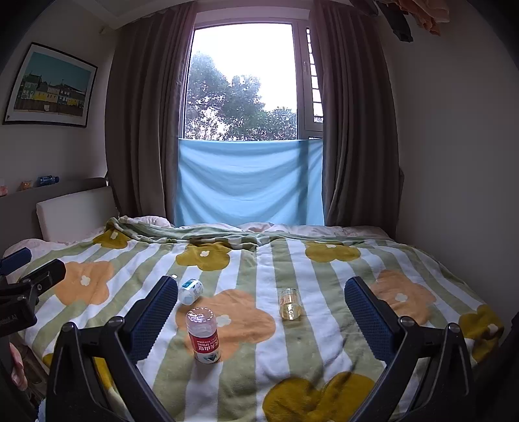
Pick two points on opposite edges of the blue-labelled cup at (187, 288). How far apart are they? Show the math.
Actual span ~ 6.2 cm
Edges: (182, 283), (197, 299)
Span in pixels = sqrt((197 - 182)**2 + (299 - 283)**2) = 22 px
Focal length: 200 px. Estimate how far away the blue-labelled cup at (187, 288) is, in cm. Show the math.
Depth = focal length * actual span / span in pixels = 200 * 6.2 / 22 = 56.4 cm
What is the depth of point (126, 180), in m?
1.128
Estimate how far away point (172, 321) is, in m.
0.452
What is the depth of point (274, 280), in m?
0.652
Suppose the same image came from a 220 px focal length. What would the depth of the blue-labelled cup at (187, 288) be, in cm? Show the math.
Depth = focal length * actual span / span in pixels = 220 * 6.2 / 22 = 62.0 cm
